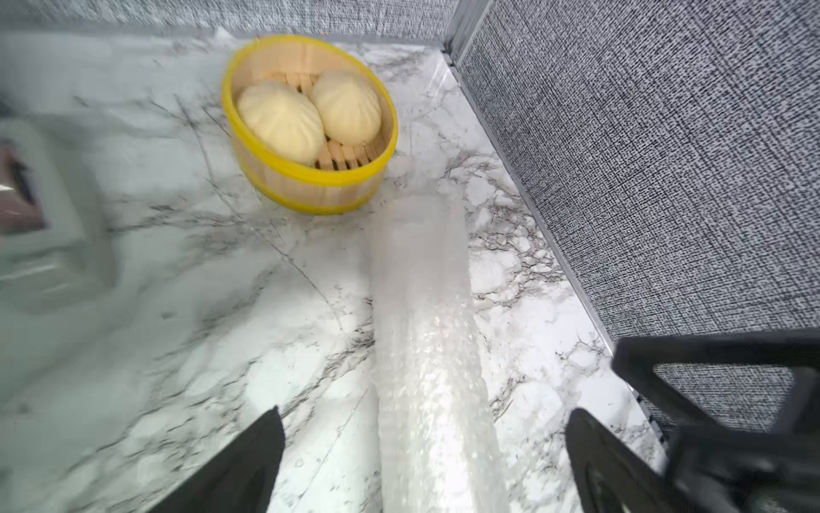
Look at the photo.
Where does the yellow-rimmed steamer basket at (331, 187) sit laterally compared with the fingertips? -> Just about 8 cm left.
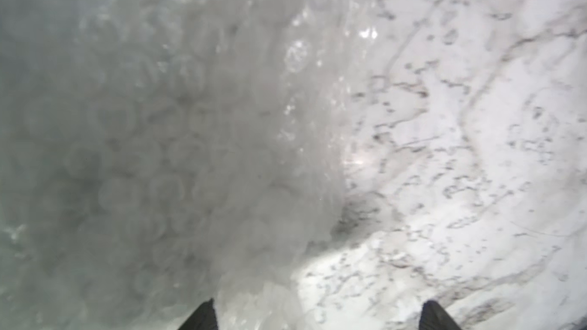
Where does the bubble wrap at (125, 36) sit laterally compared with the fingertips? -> Just about 4 cm left.
